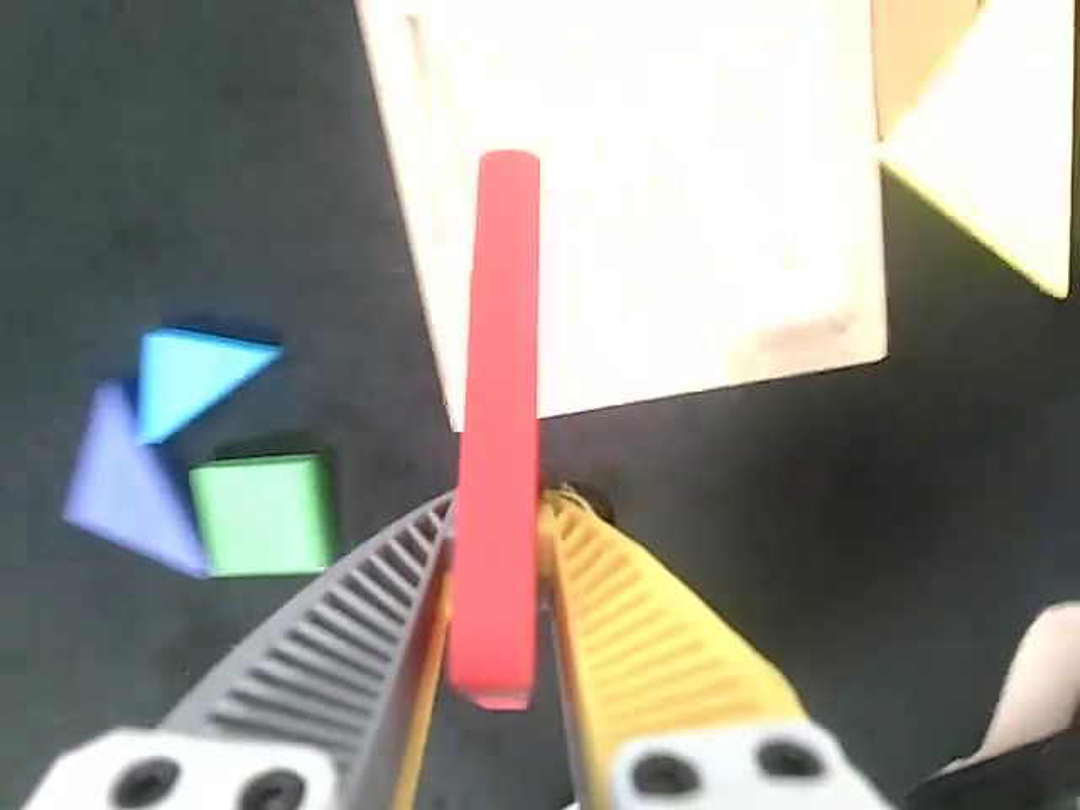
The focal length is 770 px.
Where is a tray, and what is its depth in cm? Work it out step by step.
Pixel: (675, 186)
Edge pixels: (403, 215), (879, 189)
Apparent size = √((879 - 403)² + (215 - 189)²) = 477 px
True size ≈ 12.1 cm
Depth = focal length · true size / apparent size = 770 · 12.1 / 477 = 19.5 cm
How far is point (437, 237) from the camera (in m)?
0.20
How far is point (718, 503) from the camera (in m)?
0.23
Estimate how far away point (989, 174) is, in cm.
19.3
